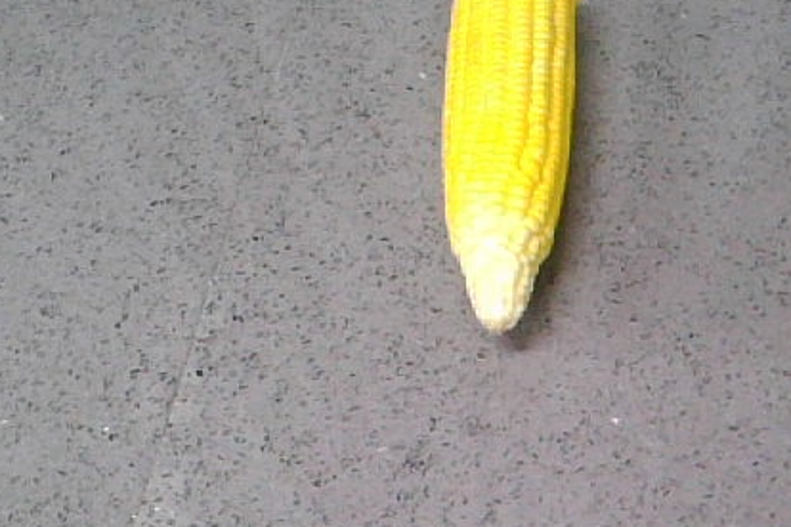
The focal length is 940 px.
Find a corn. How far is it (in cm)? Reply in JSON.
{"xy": [511, 77], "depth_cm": 33.8}
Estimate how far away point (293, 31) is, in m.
0.423
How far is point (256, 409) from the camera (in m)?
0.315
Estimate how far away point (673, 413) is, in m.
0.310
